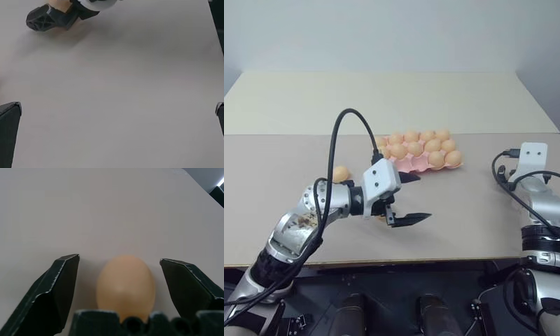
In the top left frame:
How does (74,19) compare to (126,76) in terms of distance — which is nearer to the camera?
(126,76)

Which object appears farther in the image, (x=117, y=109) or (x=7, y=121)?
(x=117, y=109)

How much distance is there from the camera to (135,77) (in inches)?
11.63

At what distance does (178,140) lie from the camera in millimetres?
230

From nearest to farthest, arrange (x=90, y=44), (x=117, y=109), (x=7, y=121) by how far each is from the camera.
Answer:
(x=7, y=121) → (x=117, y=109) → (x=90, y=44)

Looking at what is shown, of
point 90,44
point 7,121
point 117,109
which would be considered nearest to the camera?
point 7,121

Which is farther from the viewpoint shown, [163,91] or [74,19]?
[74,19]

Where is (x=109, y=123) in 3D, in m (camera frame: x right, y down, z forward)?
(-0.002, 0.034, 0.250)

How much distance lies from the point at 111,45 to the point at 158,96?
0.332ft

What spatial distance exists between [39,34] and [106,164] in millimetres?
221

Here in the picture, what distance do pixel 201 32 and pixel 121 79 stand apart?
0.399 feet

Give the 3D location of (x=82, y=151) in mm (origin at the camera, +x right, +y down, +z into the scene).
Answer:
(-24, 53, 229)

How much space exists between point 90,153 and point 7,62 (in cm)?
16.9

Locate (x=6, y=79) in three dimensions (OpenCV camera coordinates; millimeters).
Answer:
(-113, -4, 310)

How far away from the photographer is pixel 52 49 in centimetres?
34.8

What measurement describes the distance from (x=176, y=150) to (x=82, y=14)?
191 millimetres

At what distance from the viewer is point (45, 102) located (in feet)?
0.913

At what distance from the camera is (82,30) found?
37.6 centimetres

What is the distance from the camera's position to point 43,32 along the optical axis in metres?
0.383

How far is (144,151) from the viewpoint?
0.224 m

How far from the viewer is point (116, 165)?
217 mm

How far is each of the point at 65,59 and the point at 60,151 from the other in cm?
13.0

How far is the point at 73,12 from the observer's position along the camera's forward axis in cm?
35.0
